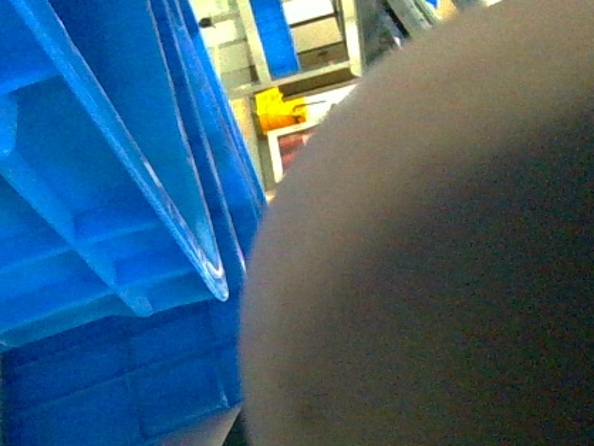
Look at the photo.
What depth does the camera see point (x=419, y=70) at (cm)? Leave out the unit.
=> 7.5
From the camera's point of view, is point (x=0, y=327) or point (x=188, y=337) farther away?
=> point (x=188, y=337)
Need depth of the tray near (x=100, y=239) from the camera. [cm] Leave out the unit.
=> 15.6
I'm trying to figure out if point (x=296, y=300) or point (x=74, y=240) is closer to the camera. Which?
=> point (x=296, y=300)
